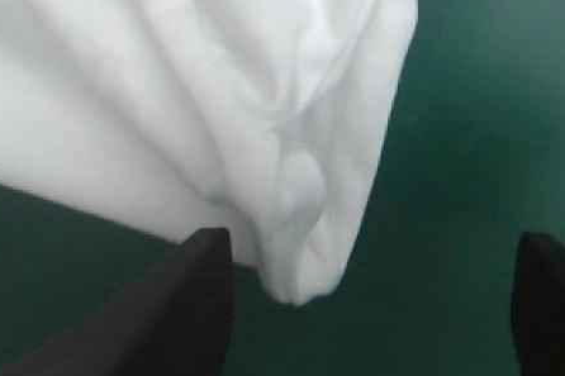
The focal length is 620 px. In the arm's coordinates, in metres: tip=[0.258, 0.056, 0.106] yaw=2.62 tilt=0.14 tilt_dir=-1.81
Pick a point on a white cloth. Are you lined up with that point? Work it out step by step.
White cloth: at (188, 6)
Where the gripper would land: (376, 214)
Offset right in the image ≈ -0.044 m
Offset up in the image ≈ 0.049 m
Image right, in the arm's axes = (cos(yaw), sin(yaw)) = (cos(2.62), sin(2.62)) = (-0.867, 0.498)
Image up, in the arm's axes = (-sin(yaw), cos(yaw)) = (-0.498, -0.867)
Move = offset right × image right + offset up × image up = -0.044 × (-0.867, 0.498) + 0.049 × (-0.498, -0.867) = (0.014, -0.064) m
Target = tip + move = (0.258, 0.056) + (0.014, -0.064) = (0.272, -0.008) m
Distance to move = √(0.014² + (-0.064)²) = 0.066 m
Lined up (within 0.02 m)? 0.066 ≥ 0.02, so no
